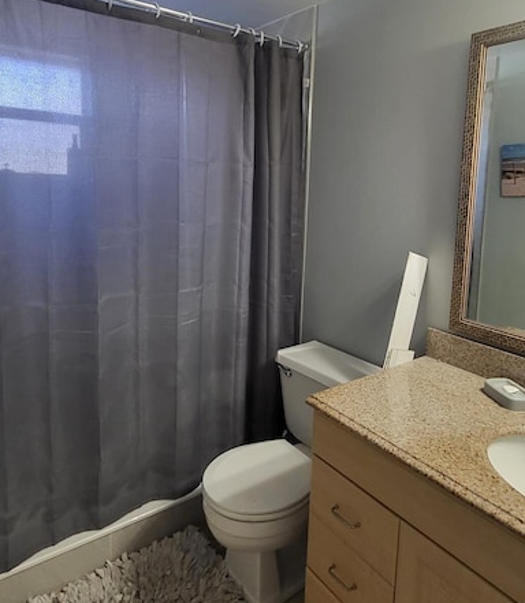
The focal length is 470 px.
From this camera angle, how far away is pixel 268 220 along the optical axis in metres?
1.96

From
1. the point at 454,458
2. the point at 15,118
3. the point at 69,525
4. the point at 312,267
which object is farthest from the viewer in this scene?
the point at 312,267

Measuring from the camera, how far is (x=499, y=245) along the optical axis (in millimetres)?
1378

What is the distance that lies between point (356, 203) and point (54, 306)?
115 centimetres

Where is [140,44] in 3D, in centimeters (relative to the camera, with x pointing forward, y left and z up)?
(161, 40, 85)

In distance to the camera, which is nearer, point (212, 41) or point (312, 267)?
point (212, 41)

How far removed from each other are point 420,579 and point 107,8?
1.84 m

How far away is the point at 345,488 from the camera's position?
1.18m

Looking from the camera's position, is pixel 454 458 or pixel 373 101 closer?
pixel 454 458

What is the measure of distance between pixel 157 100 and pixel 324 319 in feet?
3.50

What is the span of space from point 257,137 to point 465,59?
0.80 meters

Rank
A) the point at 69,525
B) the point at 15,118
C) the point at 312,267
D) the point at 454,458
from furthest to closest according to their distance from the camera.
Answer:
1. the point at 312,267
2. the point at 69,525
3. the point at 15,118
4. the point at 454,458

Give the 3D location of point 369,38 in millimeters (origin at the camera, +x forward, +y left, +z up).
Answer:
(1718, -390, 943)

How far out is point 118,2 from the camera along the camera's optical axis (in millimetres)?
1559

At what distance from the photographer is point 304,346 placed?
2.01 metres

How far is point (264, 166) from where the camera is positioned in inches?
75.6

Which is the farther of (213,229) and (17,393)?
(213,229)

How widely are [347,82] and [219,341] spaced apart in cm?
113

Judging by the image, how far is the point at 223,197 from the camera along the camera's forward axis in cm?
186

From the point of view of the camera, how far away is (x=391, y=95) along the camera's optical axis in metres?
1.66

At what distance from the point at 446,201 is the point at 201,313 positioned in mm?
984

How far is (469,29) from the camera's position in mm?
1414

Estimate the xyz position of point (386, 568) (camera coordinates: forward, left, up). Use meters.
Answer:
(1.07, -0.29, -0.62)
